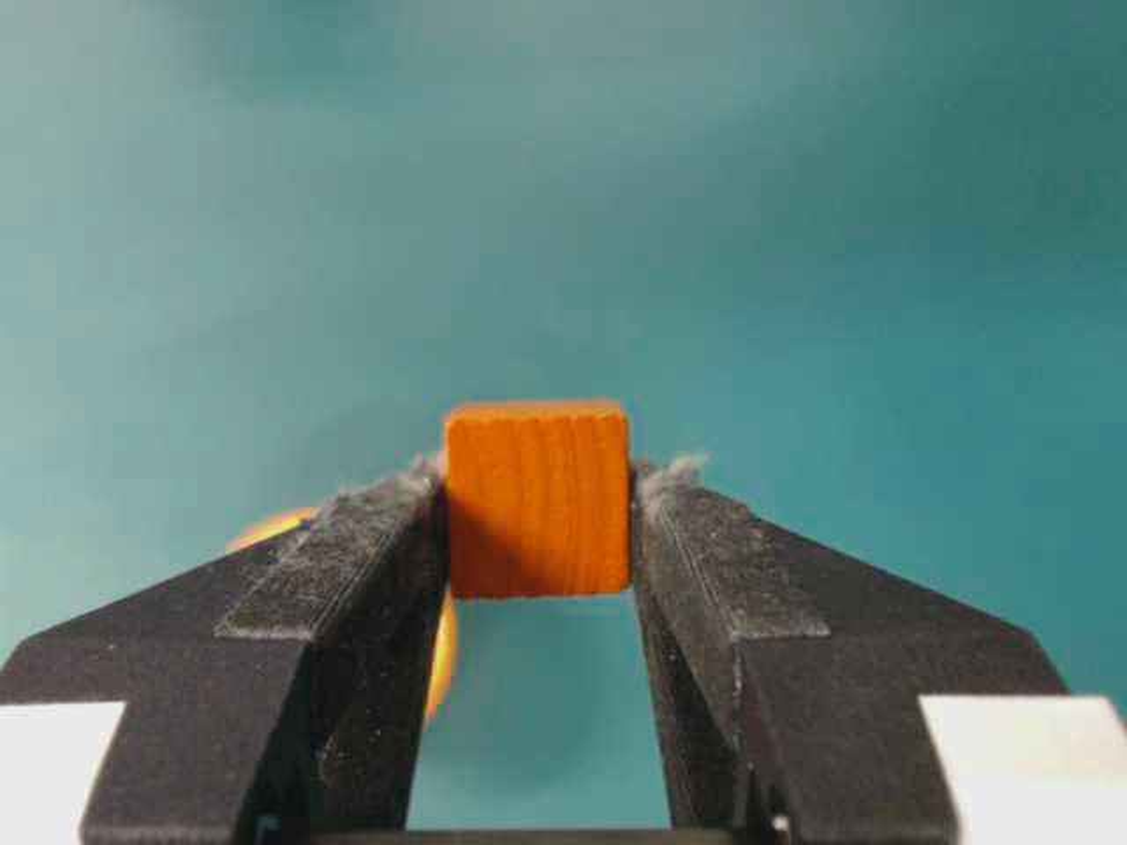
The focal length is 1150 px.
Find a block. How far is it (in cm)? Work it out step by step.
Location: (537, 497)
Edges: (535, 403), (541, 596)
Apparent size = sqrt((541 - 535)^2 + (596 - 403)^2) = 193 px
Real size: about 2.5 cm
Depth = focal length * real size / apparent size = 1150 * 2.5 / 193 = 14.9 cm
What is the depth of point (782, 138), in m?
0.389
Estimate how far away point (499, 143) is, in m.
0.386
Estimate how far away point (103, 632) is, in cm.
8.8
